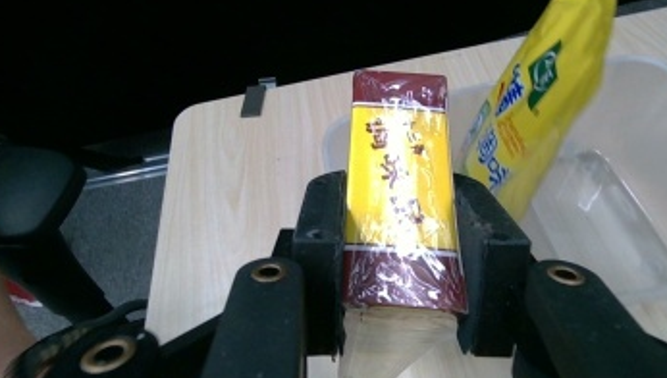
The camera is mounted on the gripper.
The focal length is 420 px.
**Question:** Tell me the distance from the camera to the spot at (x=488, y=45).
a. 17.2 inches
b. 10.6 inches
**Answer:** a

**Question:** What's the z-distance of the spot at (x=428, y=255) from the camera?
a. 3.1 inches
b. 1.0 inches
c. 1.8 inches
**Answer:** a

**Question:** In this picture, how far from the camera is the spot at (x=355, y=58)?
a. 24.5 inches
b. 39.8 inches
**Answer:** b

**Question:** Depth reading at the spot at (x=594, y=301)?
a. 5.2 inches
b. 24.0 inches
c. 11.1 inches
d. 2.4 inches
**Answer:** d

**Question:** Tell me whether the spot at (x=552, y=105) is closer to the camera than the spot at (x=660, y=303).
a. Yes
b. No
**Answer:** a

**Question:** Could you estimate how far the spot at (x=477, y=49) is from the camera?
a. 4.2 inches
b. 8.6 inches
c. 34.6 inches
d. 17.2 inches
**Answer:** d

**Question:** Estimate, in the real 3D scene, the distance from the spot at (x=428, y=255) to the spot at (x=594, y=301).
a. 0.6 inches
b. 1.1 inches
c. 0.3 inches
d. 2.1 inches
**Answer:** b

